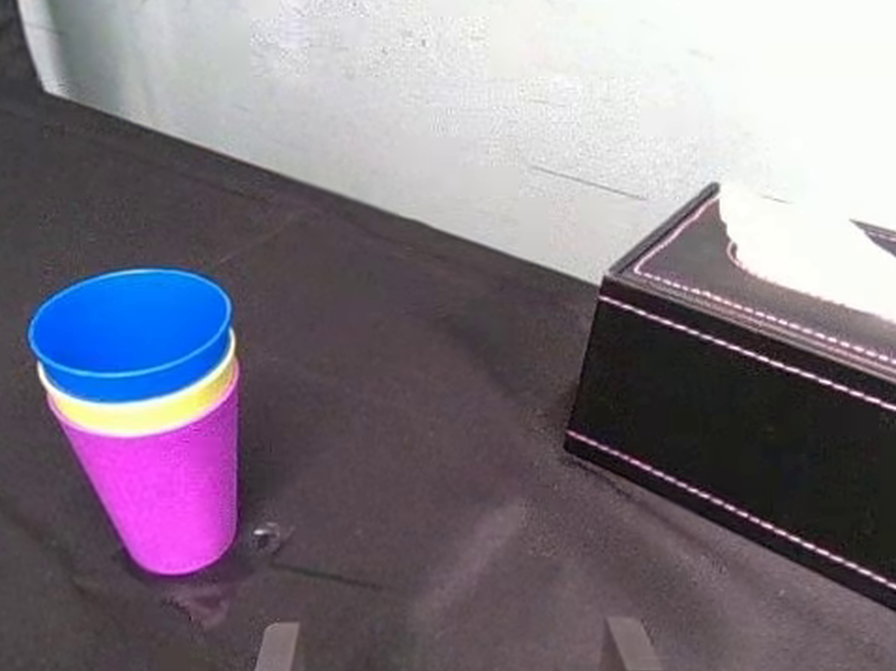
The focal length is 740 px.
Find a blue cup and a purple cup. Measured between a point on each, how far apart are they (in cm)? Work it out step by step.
Blue cup: pixel (122, 336), depth ≈ 26.4 cm
Purple cup: pixel (164, 486), depth ≈ 24.9 cm
Offset in the image plane ≈ 5.6 cm
Depth offset = 26.4 − 24.9 = 1.5 cm
Straight-line distance = √(offset in the image plane² + depth offset²) = √(5.6² + 1.5²) = 5.8 cm
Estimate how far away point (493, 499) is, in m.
0.33
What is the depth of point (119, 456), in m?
0.23
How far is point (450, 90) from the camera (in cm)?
76.1
